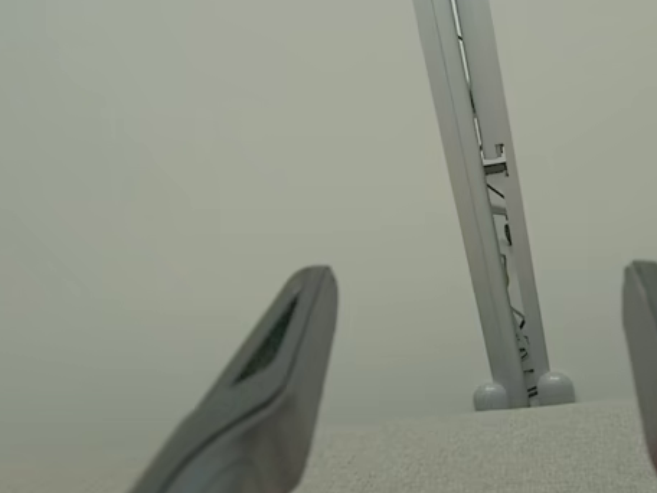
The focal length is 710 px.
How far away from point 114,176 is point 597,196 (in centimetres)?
51.1

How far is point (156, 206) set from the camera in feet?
2.664

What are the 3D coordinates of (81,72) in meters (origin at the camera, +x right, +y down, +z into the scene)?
(-0.254, -0.183, 0.785)

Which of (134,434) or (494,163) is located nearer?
(494,163)

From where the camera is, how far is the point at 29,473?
59.5 cm

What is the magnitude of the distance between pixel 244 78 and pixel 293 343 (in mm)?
672

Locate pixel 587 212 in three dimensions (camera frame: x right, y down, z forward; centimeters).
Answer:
(25.8, -3.1, 68.3)

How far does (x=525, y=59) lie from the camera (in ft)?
2.145

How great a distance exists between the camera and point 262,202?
77.4 cm

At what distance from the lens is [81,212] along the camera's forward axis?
2.759ft

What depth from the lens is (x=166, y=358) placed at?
87.3 cm

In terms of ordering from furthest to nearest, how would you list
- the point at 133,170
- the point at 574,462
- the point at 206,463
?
the point at 133,170
the point at 574,462
the point at 206,463

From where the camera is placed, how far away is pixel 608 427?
16.86 inches

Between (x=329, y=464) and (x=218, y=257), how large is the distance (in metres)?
0.378

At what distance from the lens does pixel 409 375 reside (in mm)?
792

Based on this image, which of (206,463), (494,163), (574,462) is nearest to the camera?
(206,463)

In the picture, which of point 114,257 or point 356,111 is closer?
point 356,111

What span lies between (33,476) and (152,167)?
1.078 feet

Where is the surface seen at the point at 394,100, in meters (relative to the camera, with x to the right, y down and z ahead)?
(0.064, -0.144, 0.697)

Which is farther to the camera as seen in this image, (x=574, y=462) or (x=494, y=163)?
(x=494, y=163)

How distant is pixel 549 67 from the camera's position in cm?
64.8

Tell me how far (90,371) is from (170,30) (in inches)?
16.22

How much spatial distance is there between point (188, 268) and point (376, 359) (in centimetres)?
22.8
